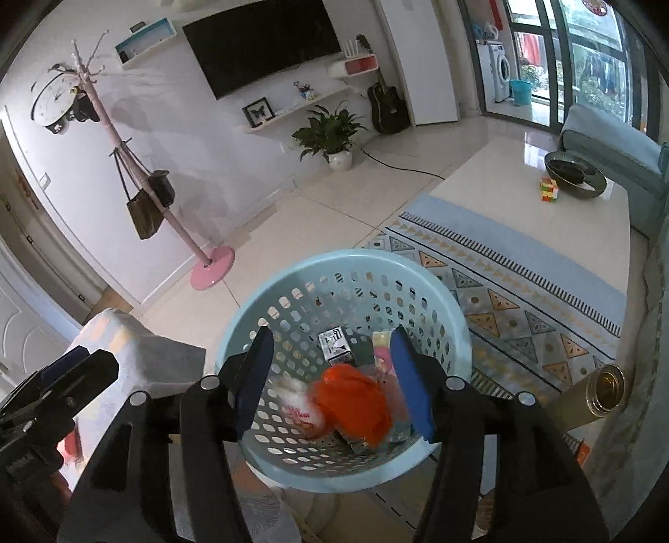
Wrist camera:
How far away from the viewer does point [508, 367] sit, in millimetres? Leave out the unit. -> 362
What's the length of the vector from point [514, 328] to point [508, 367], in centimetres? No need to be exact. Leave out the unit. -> 8
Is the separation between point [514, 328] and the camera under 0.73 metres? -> yes
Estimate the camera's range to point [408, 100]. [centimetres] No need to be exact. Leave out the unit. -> 190
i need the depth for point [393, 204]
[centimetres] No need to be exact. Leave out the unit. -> 142
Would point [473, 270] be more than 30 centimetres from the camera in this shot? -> yes
